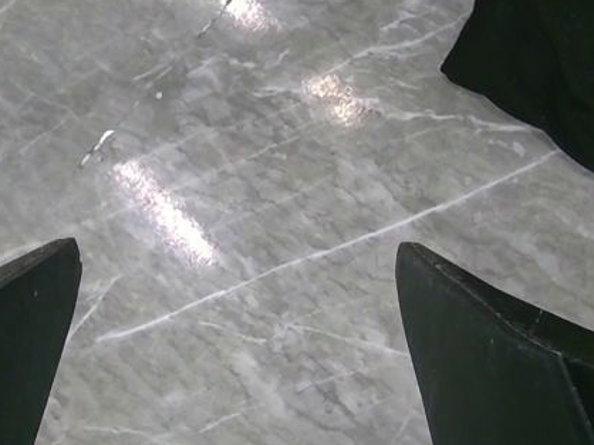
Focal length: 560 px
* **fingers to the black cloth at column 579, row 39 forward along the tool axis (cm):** 16.6
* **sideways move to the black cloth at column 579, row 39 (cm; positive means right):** +17.5
